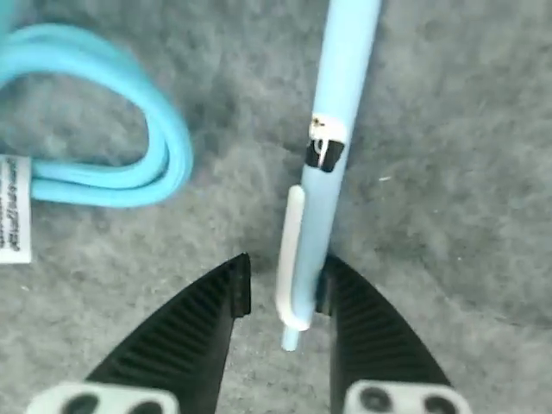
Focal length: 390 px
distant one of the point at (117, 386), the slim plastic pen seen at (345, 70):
The slim plastic pen seen at (345, 70)
